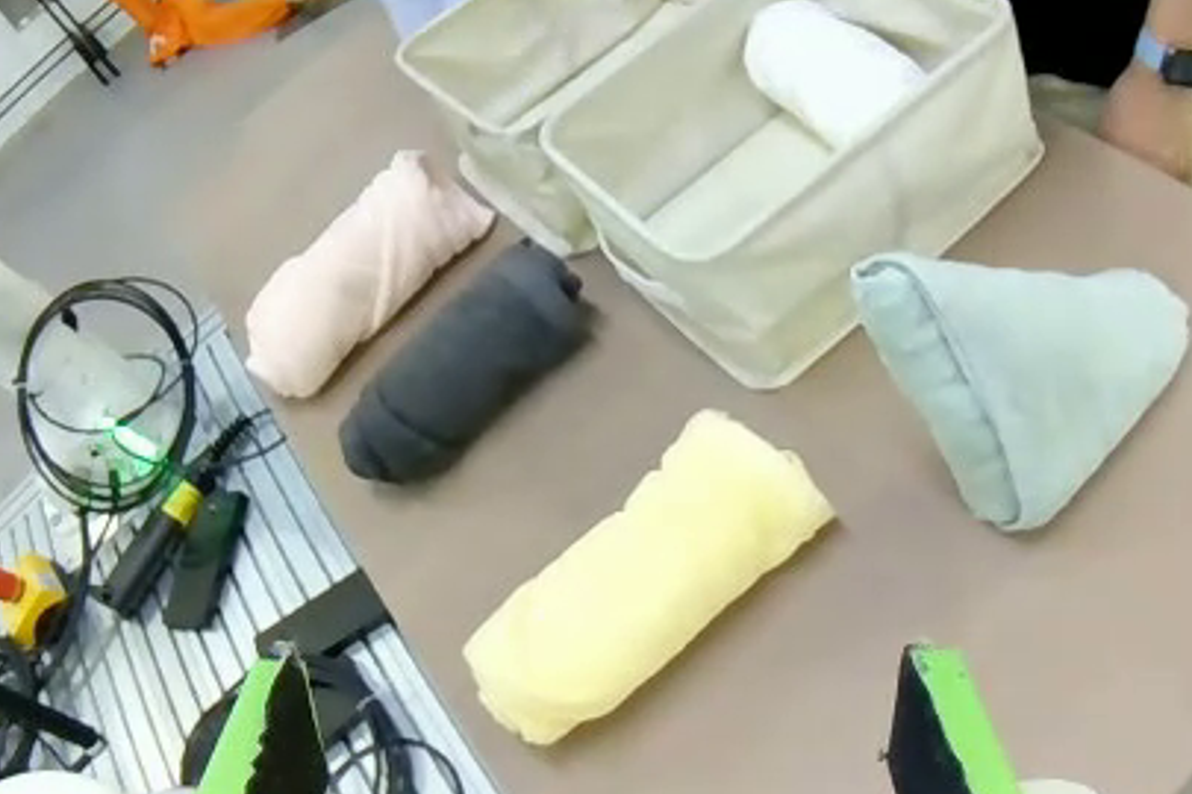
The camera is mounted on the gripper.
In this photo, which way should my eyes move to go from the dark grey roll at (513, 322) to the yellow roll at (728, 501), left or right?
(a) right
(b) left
a
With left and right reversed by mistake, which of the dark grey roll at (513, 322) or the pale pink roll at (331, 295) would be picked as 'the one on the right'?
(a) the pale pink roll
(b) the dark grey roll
a
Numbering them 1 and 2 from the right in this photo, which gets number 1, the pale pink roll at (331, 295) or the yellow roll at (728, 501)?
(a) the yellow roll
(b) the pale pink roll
a
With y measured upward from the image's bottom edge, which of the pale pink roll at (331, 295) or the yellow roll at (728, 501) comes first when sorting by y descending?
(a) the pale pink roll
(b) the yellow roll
a
